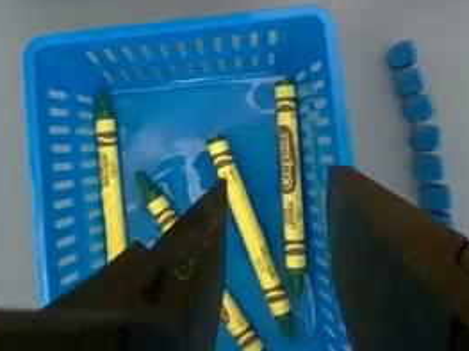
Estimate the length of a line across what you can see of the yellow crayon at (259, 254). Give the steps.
Actual span ~ 8.9 cm
Edge pixels: (214, 137), (290, 335)
Span in pixels = sqrt((290 - 214)**2 + (335 - 137)**2) = 212 px
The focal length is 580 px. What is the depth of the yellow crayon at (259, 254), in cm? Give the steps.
Distance from the camera = focal length * actual span / span in pixels = 580 * 8.9 / 212 = 24.3 cm
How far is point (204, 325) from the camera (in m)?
0.07
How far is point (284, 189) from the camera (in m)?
0.25
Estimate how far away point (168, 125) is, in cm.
25.8
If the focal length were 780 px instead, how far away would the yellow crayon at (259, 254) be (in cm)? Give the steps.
Distance from the camera = focal length * actual span / span in pixels = 780 * 8.9 / 212 = 32.7 cm
